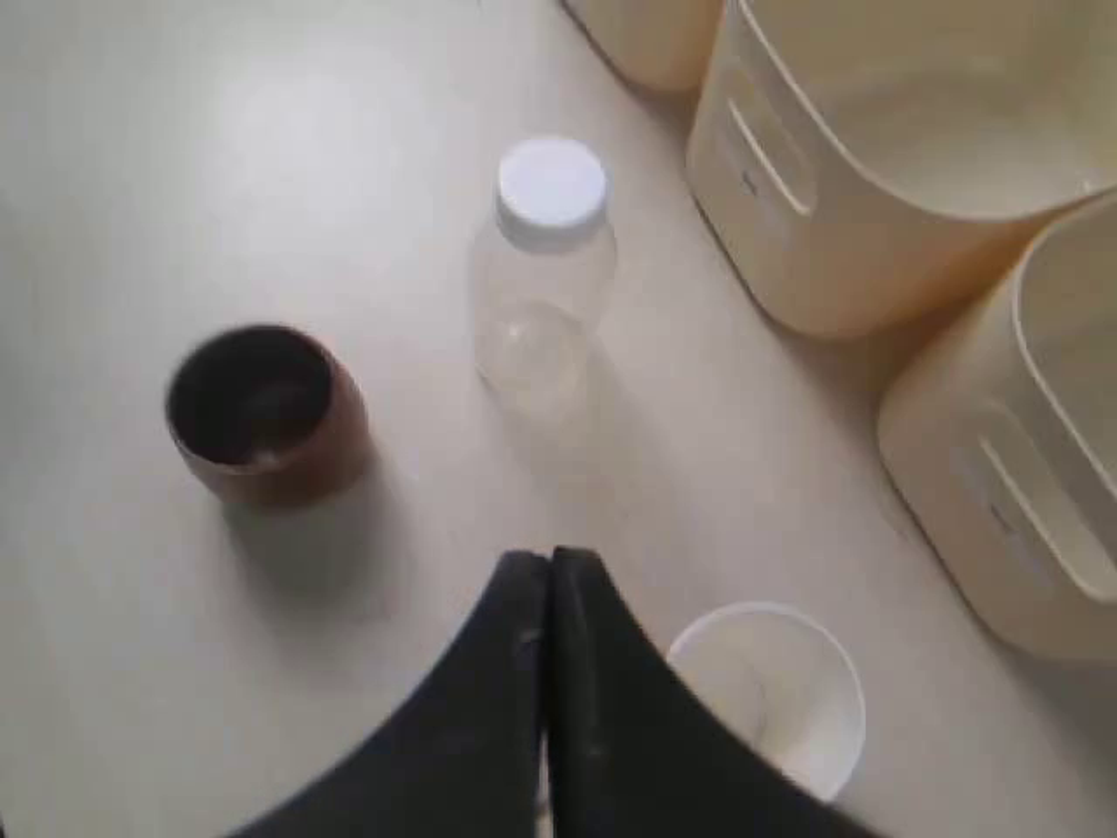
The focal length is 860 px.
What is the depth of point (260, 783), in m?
0.359
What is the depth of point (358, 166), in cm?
47.4
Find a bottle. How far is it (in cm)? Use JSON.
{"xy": [545, 262], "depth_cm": 30.9}
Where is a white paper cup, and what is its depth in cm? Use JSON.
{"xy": [768, 699], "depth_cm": 37.8}
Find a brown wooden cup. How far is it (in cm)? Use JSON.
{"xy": [266, 412], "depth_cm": 38.3}
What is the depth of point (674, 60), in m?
0.473
